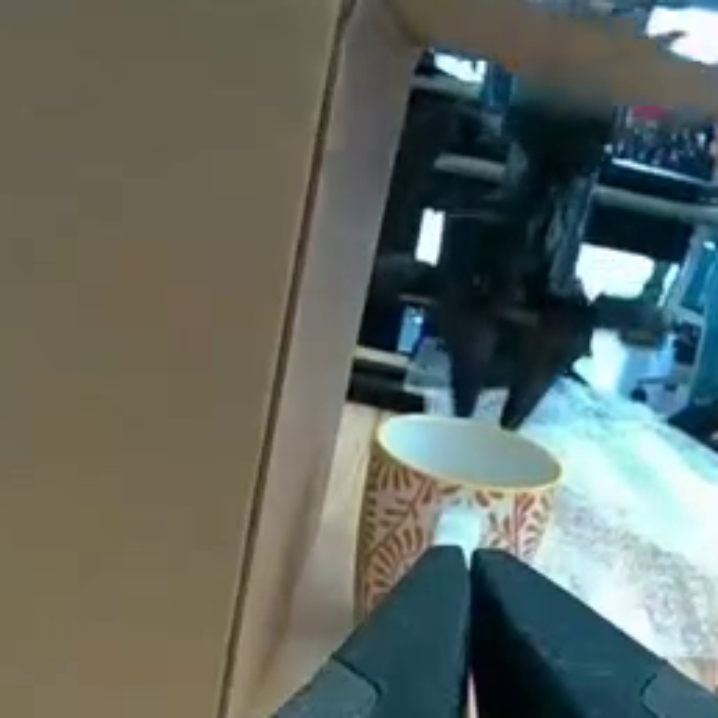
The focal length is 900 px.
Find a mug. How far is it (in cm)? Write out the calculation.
Pixel: (460, 480)
Edge pixels: (363, 511), (540, 536)
Size in the image = sqrt((540 - 363)^2 + (536 - 511)^2) = 179 px
Real size ≈ 7.0 cm
Depth = focal length * real size / size in the image = 900 * 7.0 / 179 = 35.2 cm
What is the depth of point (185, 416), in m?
0.221
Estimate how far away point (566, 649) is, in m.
0.077
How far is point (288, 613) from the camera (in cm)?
37.4
